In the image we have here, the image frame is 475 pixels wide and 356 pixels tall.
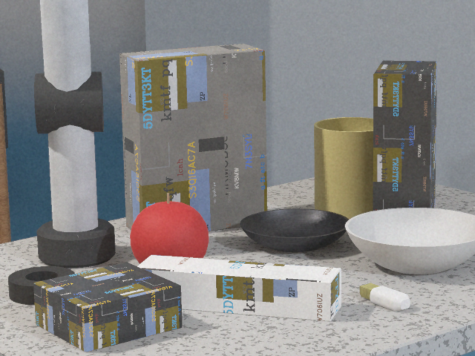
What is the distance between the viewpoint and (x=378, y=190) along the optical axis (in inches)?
59.84

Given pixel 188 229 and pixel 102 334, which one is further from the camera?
pixel 188 229

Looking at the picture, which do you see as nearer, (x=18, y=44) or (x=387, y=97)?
(x=387, y=97)

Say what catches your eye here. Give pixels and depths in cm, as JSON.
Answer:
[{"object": "bowl", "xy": [295, 228], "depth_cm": 155.9}, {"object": "mug", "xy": [344, 165], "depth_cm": 159.5}]

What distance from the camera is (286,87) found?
481.4 cm

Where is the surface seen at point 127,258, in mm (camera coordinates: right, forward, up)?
(-117, 1485, -85)

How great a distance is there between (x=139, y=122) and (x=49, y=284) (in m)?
0.304

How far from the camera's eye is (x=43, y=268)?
54.74 inches

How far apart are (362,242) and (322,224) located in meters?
0.159

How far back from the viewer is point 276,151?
192.12 inches

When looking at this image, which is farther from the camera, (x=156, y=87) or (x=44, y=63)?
(x=156, y=87)

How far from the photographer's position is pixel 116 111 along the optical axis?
142.52 inches

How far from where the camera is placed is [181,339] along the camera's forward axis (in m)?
1.241

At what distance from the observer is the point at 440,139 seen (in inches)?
184.65

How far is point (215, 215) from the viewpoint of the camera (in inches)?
62.21

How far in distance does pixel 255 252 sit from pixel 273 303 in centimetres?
21.0

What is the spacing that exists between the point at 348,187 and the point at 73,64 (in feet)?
1.209

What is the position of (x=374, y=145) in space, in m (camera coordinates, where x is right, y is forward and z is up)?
(0.147, 1.509, 0.035)
